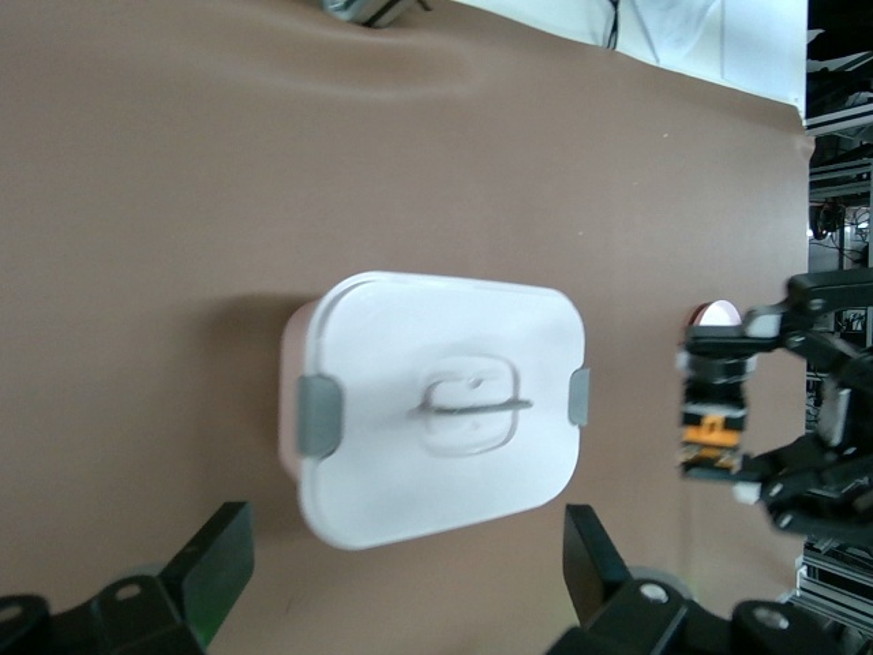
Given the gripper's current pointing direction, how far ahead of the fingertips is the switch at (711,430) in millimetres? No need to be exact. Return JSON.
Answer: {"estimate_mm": 183}
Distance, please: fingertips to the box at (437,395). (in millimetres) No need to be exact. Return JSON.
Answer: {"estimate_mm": 321}
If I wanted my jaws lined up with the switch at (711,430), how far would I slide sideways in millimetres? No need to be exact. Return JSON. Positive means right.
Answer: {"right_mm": 189}
